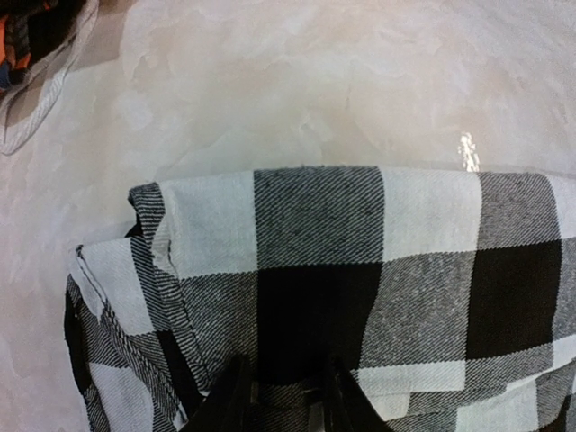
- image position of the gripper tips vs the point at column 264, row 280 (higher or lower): Lower.
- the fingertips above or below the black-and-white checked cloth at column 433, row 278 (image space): Below.
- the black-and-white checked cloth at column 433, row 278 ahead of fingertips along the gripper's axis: 1.1 cm.
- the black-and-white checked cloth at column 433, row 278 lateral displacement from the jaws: Right by 4.7 cm.
